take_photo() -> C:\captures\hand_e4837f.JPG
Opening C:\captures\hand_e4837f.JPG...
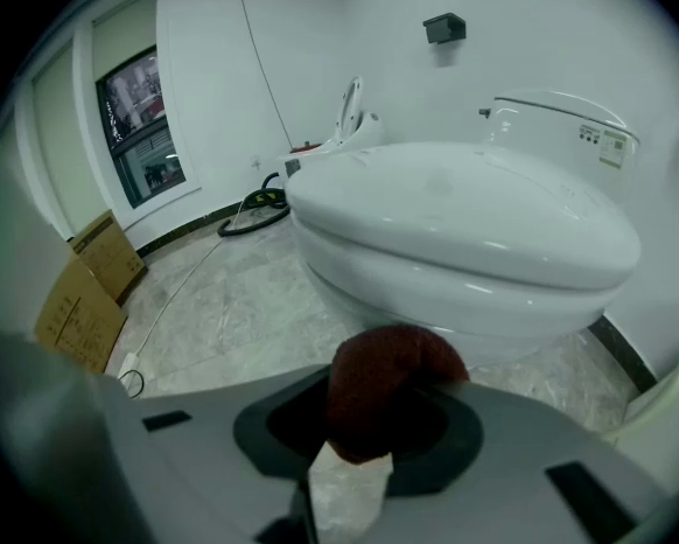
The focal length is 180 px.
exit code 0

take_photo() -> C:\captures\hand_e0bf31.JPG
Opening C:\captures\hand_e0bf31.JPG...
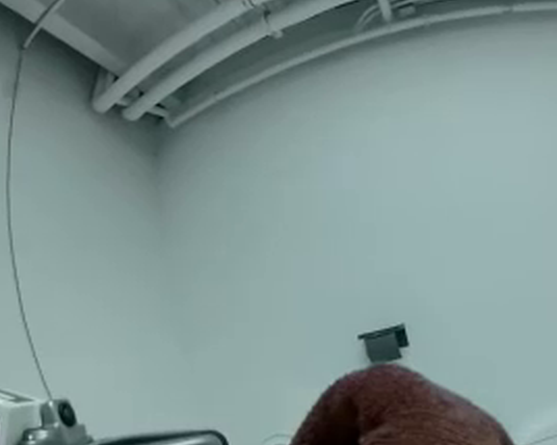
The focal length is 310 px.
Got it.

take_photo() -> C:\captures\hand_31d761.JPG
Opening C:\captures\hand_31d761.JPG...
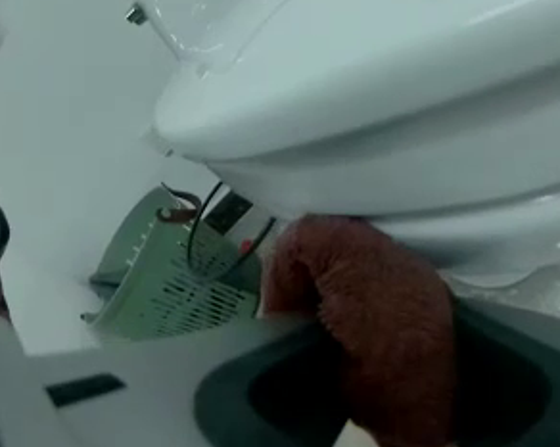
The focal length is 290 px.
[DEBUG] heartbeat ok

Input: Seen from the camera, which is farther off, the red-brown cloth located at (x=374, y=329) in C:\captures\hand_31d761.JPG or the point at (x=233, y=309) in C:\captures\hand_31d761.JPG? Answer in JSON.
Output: {"result": "point at (x=233, y=309) in C:\\captures\\hand_31d761.JPG"}
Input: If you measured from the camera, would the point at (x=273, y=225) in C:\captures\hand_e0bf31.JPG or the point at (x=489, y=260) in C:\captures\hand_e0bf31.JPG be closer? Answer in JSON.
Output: {"result": "point at (x=489, y=260) in C:\\captures\\hand_e0bf31.JPG"}
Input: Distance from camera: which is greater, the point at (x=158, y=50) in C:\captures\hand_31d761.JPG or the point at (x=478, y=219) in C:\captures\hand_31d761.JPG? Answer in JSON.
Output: {"result": "point at (x=158, y=50) in C:\\captures\\hand_31d761.JPG"}
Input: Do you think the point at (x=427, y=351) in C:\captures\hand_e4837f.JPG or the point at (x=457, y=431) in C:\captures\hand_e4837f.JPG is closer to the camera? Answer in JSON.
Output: {"result": "point at (x=457, y=431) in C:\\captures\\hand_e4837f.JPG"}
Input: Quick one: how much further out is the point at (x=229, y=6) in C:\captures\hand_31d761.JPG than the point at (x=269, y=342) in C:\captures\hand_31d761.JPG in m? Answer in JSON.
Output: {"result_m": 0.32}
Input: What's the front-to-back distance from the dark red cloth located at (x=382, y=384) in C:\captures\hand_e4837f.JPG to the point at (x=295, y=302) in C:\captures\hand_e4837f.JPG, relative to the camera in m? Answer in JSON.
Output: {"result_m": 0.57}
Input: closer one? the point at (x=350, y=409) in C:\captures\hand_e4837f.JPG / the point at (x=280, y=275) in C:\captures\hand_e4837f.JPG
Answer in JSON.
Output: {"result": "point at (x=350, y=409) in C:\\captures\\hand_e4837f.JPG"}
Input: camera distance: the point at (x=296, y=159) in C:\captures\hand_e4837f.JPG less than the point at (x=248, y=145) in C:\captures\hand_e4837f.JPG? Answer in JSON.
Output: {"result": true}
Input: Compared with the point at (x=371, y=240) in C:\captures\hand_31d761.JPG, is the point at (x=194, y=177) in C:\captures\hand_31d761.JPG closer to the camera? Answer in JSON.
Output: {"result": false}
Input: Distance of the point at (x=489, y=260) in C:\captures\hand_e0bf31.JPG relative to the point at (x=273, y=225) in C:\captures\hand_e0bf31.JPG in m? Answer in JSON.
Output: {"result_m": 1.02}
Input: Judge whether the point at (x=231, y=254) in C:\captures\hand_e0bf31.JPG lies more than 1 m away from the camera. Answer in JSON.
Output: {"result": true}
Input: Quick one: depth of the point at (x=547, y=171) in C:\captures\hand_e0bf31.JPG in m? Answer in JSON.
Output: {"result_m": 1.02}
